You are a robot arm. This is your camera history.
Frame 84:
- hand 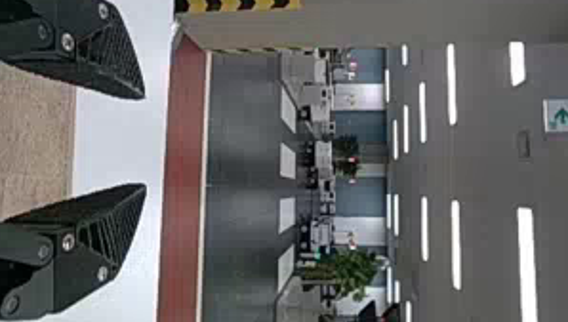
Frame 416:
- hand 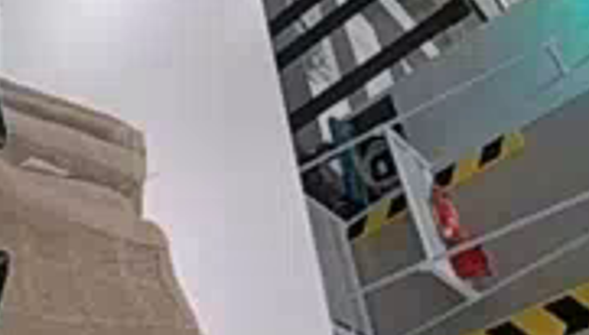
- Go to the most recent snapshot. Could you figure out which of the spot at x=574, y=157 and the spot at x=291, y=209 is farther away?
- the spot at x=574, y=157
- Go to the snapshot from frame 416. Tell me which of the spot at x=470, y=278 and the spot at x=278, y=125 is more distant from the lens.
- the spot at x=470, y=278
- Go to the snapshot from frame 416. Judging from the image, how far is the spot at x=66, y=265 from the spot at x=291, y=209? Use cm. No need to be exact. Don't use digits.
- thirty-two centimetres
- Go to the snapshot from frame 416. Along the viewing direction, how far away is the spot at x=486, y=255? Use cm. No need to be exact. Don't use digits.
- two hundred nine centimetres
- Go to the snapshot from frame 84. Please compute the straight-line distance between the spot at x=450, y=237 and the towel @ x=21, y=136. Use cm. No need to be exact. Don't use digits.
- six hundred ninety-seven centimetres
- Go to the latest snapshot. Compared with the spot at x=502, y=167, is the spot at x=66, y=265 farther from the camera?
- no
